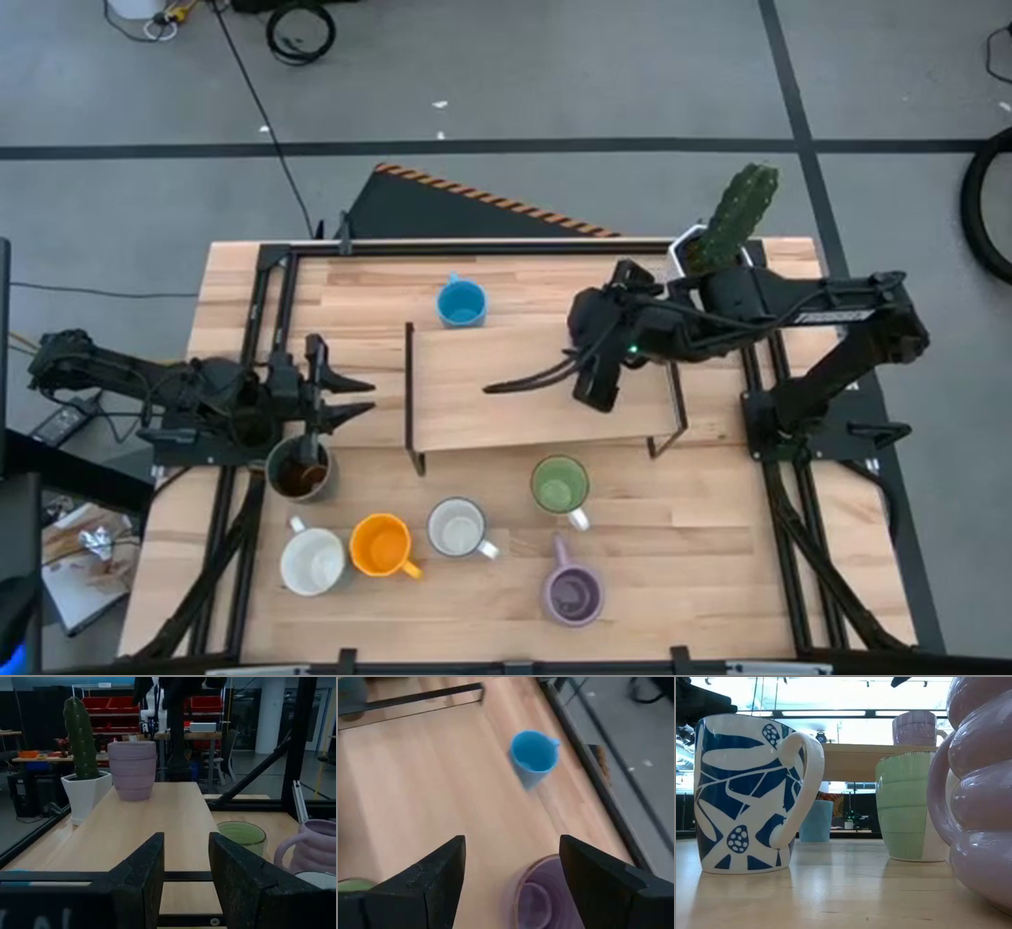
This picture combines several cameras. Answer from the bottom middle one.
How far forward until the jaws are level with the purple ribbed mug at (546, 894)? Approx. 4.3 in
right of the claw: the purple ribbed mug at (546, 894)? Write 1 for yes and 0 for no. 1
